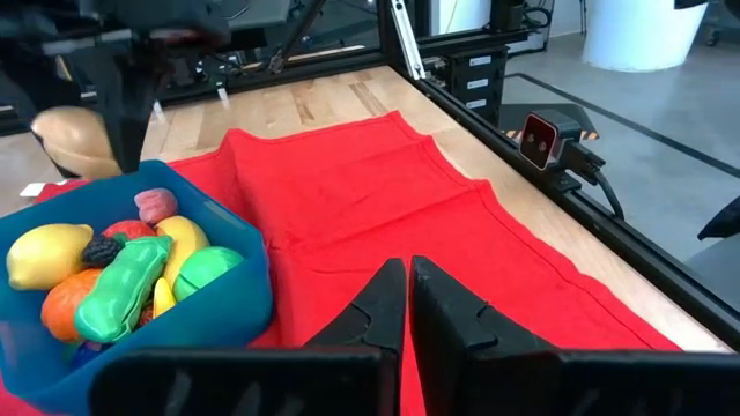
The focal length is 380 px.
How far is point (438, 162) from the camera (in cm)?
39.8
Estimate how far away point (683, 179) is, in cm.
169.9
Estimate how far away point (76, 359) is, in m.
0.220
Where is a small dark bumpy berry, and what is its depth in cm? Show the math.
Pixel: (104, 247)
Edge pixels: (89, 266), (111, 238)
Span in the image = √((111 - 89)² + (266 - 238)²) = 36 px
Real span ≈ 2.3 cm
Distance = focal length × real span / span in the image = 380 × 2.3 / 36 = 24.3 cm
